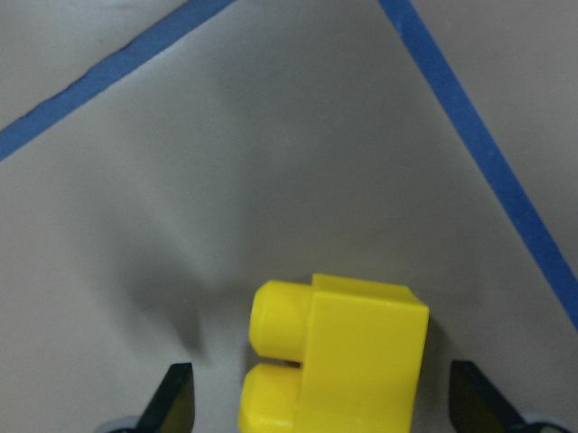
- Okay, how far behind point (310,400) does point (77,364) sit?
[a] 3.6 centimetres
[b] 2.3 centimetres
- a
- What's the camera depth reading for the yellow two-stud block @ (362,353)?
[a] 8.5 centimetres
[b] 12.6 centimetres
[c] 5.7 centimetres
- b
- Looking at this photo, what's the depth of point (478,141)?
[a] 31.6 centimetres
[b] 64.0 centimetres
[c] 15.6 centimetres
- c
- Can you estimate how far point (77,364) is from the yellow two-stud block @ (362,353)?
[a] 5.3 centimetres
[b] 11.3 centimetres
- b
